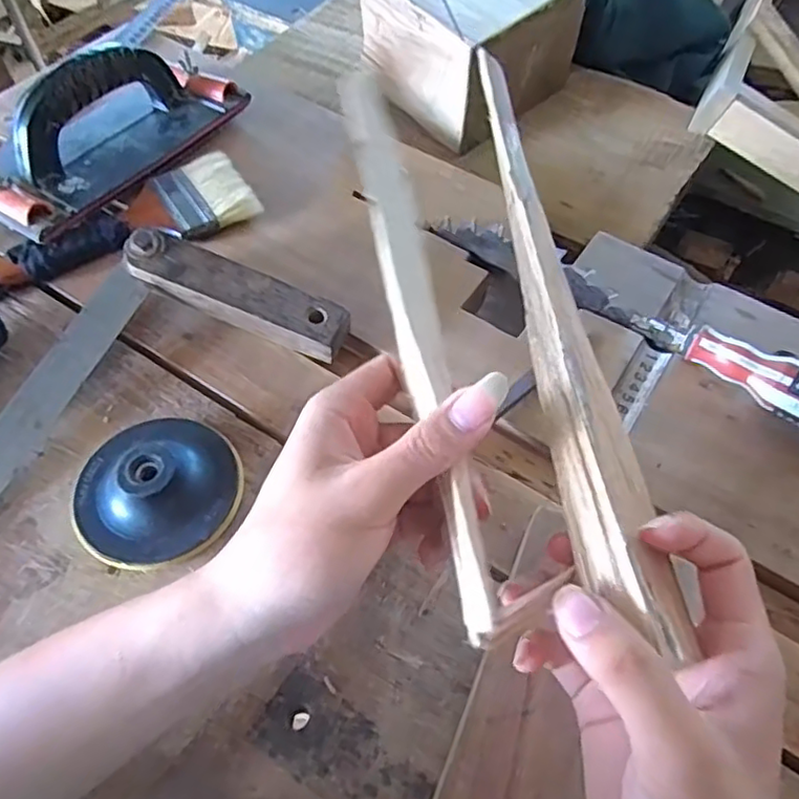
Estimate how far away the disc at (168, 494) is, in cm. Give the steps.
Endpoints: (73, 494), (243, 494)
Real span ≈ 9.3 cm
Apparent span = 243 - 73 = 170 px
Focal length ≈ 650 px
Depth = focal length × real span / apparent span = 650 × 9.3 / 170 = 35.6 cm
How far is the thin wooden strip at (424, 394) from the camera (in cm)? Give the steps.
Endpoints: (359, 68), (489, 641)
Real span ≈ 26.3 cm
Apparent span = √((489 - 359)² + (641 - 68)²) = 588 px
Depth = focal length × real span / apparent span = 650 × 26.3 / 588 = 29.1 cm
